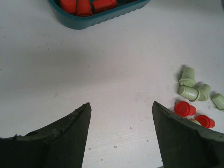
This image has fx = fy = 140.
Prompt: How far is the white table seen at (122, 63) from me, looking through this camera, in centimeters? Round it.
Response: 30 centimeters

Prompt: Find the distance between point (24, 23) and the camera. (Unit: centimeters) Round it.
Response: 24 centimeters

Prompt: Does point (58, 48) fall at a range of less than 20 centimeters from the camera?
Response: No

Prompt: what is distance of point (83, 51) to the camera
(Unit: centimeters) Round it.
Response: 27 centimeters

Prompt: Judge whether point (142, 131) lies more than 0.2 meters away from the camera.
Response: Yes

